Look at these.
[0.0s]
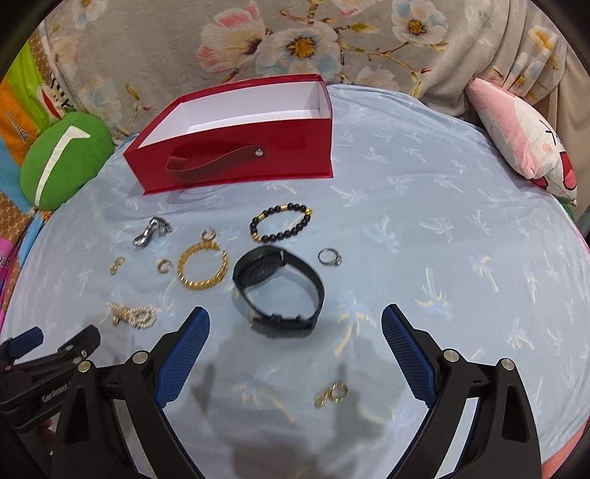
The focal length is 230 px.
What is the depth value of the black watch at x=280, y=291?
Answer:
8.2 inches
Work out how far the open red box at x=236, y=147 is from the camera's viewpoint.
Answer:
10.8 inches
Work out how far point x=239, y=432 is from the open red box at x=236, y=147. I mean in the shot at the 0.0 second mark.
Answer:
12.3 inches
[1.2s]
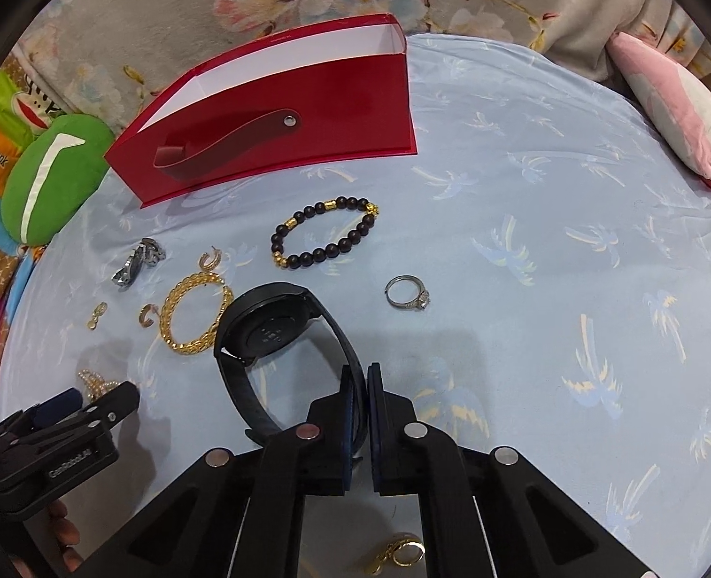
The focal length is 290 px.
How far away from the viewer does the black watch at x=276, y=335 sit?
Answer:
5.3 inches
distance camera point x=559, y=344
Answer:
4.8 inches
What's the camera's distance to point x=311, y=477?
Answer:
2.3 inches
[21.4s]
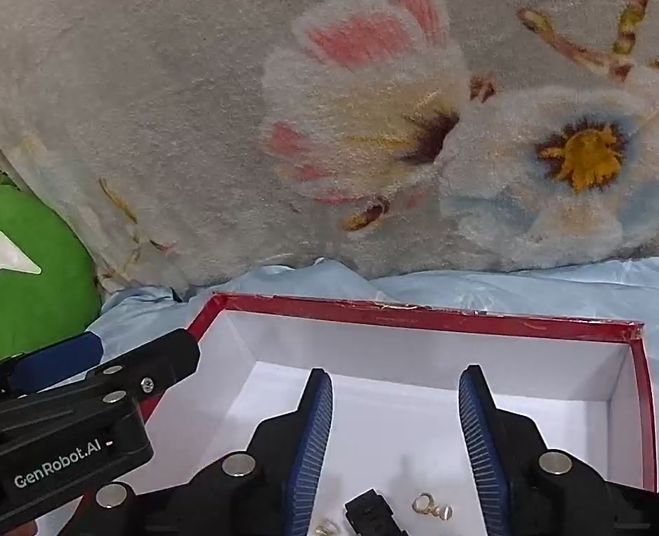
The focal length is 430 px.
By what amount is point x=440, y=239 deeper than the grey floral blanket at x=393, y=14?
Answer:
6.0 inches
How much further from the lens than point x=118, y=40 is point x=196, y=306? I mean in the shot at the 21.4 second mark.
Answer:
7.3 inches
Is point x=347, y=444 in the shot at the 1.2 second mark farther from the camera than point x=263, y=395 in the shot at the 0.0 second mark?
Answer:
no
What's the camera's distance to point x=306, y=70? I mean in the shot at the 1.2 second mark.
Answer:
6.4 inches
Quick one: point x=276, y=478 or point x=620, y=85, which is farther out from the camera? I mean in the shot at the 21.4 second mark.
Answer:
point x=620, y=85
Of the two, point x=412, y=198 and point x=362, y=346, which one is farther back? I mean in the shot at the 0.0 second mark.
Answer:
point x=412, y=198
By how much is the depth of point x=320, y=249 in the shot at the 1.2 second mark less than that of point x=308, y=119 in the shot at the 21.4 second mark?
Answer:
6.1 inches
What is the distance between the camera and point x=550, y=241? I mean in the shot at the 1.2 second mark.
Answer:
6.2 inches
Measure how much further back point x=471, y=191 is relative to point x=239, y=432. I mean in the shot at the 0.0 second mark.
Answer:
6.3 inches
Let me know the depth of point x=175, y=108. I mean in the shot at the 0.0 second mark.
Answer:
15.3 inches
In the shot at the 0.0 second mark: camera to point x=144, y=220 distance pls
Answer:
11.4 inches
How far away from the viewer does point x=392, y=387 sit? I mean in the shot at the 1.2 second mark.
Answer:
5.0 inches
